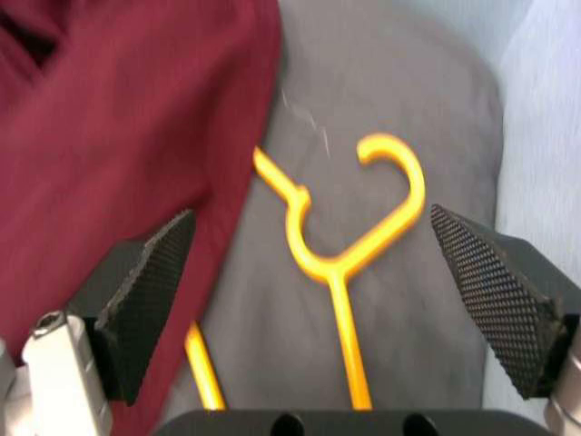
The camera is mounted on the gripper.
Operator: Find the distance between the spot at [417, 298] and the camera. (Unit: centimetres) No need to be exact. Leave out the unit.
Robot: 25
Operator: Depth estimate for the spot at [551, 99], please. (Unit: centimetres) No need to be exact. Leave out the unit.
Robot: 25
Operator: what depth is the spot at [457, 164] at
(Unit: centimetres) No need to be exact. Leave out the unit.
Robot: 31
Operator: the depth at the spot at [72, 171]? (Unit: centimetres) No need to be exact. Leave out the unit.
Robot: 21
